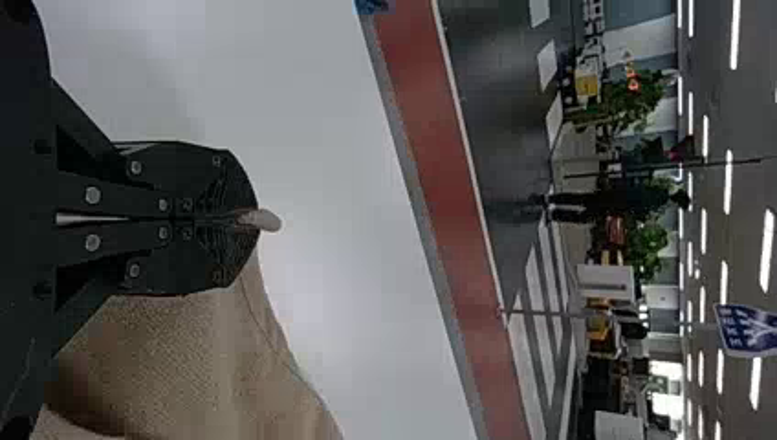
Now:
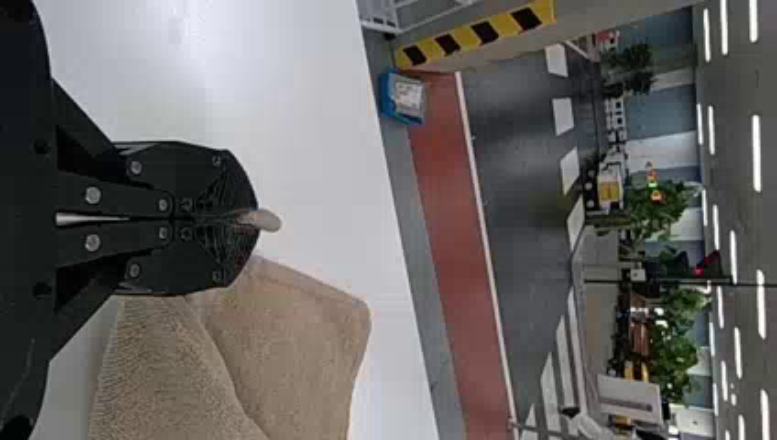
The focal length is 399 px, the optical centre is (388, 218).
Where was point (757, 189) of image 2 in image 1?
[733, 68]
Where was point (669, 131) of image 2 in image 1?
[648, 16]
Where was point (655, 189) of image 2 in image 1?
[632, 79]
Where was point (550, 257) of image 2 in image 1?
[530, 157]
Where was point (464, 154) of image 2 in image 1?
[437, 48]
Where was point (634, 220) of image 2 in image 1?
[612, 114]
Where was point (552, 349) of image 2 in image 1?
[535, 243]
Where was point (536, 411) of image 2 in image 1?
[521, 298]
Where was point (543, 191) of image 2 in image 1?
[520, 89]
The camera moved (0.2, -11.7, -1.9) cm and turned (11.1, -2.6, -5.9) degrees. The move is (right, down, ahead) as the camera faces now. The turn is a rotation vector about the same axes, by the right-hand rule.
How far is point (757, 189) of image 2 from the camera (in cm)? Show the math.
In image 1: (733, 68)
Lens distortion: small
Without the rotation = (733, 68) rotated by (-11.1, 2.6, 5.9) degrees = (759, 183)
Shift in y = 183 - 189 = -6 px, too small to triangulate
Depth ≈ 654.4 cm
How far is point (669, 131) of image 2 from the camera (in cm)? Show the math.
In image 1: (648, 16)
Lens distortion: small
Without the rotation = (648, 16) rotated by (-11.1, 2.6, 5.9) degrees = (670, 128)
Shift in y = 128 - 131 = -3 px, too small to triangulate
Depth ≈ 1211.3 cm
